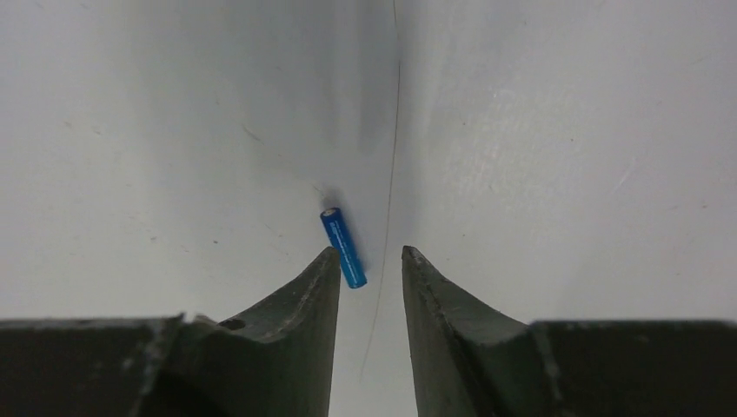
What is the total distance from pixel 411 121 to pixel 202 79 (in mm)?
93

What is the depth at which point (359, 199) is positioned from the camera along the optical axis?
0.18m

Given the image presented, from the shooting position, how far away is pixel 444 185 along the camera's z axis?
0.17m

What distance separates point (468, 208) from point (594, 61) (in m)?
0.08

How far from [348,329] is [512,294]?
0.09m

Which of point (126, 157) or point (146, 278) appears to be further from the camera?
point (146, 278)

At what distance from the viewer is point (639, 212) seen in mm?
172

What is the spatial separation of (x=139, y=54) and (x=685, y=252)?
268 millimetres

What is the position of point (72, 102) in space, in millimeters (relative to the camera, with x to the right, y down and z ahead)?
(-139, -50, 172)

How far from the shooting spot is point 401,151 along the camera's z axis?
0.556ft

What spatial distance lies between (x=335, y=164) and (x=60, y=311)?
204mm

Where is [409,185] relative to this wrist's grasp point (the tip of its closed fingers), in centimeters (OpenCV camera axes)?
(1.8, -2.9, 2.6)

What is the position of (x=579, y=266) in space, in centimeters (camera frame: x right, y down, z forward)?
(10.5, 2.8, 18.7)

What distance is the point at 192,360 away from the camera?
0.108 ft

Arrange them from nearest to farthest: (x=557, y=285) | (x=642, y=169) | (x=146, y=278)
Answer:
(x=642, y=169)
(x=557, y=285)
(x=146, y=278)

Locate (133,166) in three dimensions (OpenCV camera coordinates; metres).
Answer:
(-0.118, -0.022, 0.183)

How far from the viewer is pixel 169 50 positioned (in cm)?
15.9

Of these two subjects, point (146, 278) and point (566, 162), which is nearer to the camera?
point (566, 162)

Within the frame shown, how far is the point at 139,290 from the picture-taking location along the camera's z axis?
21.8 centimetres

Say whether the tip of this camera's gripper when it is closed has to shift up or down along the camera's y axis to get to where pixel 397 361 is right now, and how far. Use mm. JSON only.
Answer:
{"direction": "down", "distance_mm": 75}

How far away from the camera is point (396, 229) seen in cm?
18.7

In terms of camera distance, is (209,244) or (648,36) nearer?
(648,36)

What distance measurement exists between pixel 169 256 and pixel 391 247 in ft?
0.40

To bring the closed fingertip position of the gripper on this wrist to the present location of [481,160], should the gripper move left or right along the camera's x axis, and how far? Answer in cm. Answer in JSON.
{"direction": "right", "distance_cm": 5.0}

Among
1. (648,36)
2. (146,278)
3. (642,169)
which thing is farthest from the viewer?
(146,278)

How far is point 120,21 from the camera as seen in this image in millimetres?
155

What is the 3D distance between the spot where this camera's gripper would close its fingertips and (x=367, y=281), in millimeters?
50
